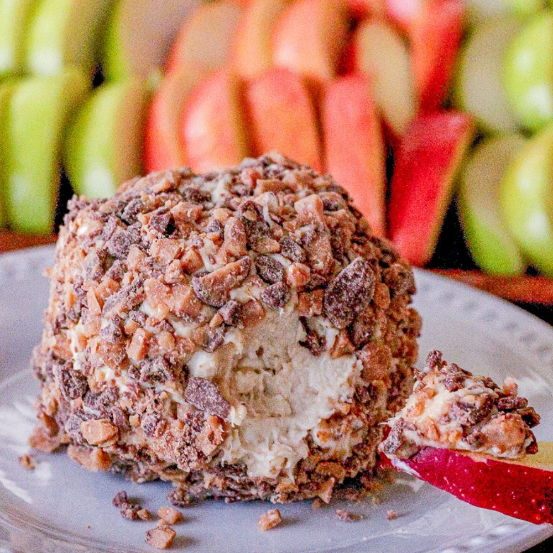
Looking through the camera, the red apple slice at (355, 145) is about 18.0 inches away.
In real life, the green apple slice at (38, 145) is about 2.5 inches long.
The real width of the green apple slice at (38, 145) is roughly 0.8 inches.
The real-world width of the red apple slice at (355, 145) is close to 0.9 inches.
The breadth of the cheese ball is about 3.8 inches.
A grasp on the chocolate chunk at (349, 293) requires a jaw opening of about 0.4 inches.
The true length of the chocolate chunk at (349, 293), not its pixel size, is 0.7 inches.
